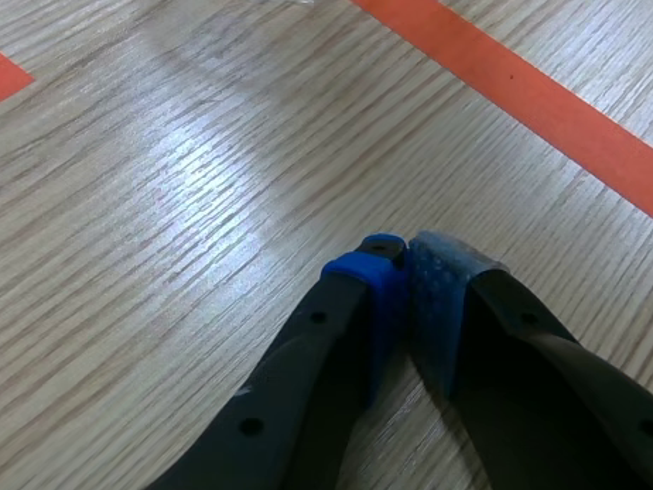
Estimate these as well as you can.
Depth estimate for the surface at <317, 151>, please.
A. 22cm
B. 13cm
B.
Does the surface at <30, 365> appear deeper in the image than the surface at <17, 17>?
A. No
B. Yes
A.
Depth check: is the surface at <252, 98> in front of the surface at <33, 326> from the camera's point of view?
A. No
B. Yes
A.
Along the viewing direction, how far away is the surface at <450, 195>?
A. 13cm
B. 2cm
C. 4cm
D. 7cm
A.
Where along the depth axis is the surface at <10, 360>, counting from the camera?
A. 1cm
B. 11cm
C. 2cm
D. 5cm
B.
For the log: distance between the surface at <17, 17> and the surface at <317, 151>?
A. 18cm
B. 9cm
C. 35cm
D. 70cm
B.
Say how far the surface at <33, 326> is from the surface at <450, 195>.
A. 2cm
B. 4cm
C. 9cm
C.
